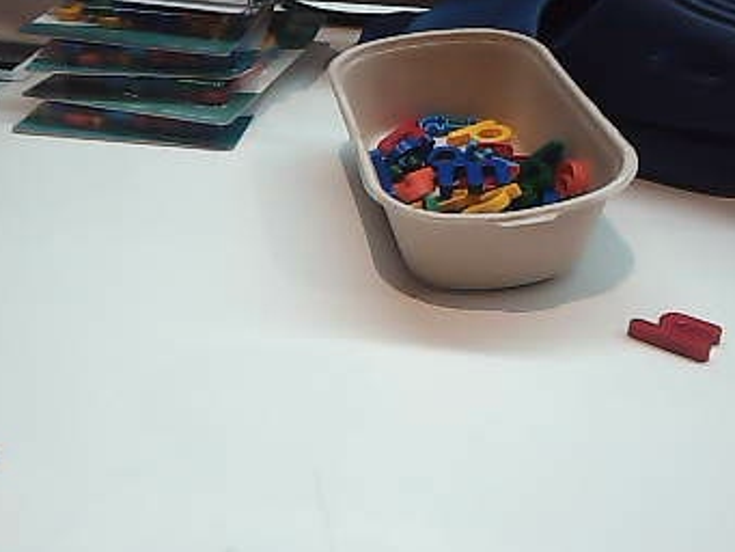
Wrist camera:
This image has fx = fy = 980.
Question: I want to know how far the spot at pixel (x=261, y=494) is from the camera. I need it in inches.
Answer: 12.6 in from the camera.

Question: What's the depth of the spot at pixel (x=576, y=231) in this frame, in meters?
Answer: It's about 0.402 m away.

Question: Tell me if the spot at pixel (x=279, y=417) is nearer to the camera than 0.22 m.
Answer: no

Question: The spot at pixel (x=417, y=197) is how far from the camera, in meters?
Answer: That's 0.458 m.

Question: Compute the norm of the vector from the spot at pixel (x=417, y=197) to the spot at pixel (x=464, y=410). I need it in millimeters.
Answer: roughly 131 mm

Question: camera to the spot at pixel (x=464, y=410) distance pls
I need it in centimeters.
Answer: 35.9 cm, roughly.

